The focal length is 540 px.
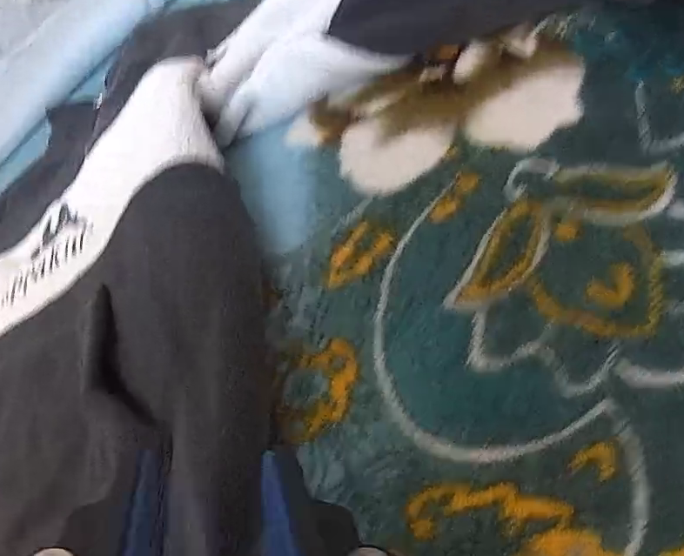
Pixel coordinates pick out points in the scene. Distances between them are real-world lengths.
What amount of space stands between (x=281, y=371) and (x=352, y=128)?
11.0 centimetres

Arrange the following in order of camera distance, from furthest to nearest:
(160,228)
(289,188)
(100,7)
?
1. (100,7)
2. (289,188)
3. (160,228)

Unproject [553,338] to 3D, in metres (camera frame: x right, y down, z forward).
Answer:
(0.058, 0.015, 0.137)

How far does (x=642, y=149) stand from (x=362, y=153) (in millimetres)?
112

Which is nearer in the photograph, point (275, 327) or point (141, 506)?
point (141, 506)

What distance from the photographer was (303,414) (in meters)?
0.17

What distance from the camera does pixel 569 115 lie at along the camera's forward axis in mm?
165

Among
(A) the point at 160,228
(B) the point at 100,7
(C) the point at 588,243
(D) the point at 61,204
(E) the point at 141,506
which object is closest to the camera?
(E) the point at 141,506

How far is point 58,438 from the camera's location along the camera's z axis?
8.17 inches

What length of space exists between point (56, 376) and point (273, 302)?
12.3cm

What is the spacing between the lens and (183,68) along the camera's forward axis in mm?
282

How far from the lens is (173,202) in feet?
0.69

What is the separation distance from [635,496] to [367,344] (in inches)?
3.73

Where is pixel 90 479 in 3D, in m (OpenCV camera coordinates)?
(-0.096, 0.080, 0.182)

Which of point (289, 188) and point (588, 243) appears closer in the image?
point (588, 243)

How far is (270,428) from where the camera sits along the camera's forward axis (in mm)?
162

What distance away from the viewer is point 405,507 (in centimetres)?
13.5

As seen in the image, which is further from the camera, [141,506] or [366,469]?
[366,469]

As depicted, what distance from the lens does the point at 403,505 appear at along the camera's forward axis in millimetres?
136

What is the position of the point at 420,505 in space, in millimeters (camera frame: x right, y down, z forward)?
(24, 59, 133)

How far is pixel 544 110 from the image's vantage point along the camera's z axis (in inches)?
6.79

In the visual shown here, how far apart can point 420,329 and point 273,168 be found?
0.12m

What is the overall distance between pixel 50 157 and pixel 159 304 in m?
0.33
